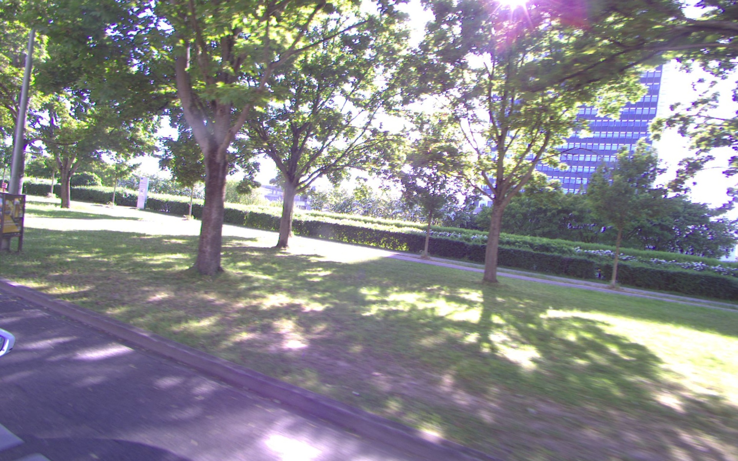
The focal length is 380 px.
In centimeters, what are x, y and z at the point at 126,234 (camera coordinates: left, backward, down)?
(1050, -1628, -28)

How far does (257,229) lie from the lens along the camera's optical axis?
3223 cm

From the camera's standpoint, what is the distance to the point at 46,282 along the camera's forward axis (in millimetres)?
6292

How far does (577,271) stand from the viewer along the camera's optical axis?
2381cm

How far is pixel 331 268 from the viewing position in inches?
543

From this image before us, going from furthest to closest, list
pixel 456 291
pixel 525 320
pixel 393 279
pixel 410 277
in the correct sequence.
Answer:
pixel 410 277 → pixel 393 279 → pixel 456 291 → pixel 525 320

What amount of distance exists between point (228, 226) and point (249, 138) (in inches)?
517

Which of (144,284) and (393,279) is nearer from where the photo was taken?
(144,284)

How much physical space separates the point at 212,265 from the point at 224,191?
158 cm

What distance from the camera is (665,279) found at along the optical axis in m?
22.5

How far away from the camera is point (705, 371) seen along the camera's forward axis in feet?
18.8

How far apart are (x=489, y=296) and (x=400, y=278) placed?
3079 millimetres

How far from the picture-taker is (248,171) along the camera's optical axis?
22619 mm

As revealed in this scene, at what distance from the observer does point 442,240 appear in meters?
26.8

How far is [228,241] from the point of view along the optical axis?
20.1 m

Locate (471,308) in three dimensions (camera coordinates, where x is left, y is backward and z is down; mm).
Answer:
(-2399, -9034, 1553)

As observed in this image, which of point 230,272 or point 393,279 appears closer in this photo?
point 230,272

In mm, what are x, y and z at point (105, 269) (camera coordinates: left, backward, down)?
(5623, -8029, 579)

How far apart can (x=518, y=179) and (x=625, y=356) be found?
12199 millimetres

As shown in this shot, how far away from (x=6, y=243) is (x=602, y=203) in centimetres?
2247

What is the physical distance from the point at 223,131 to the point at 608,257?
28358mm

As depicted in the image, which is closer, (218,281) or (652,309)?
(218,281)

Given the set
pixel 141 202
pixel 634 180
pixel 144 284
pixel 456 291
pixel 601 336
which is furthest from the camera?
pixel 141 202
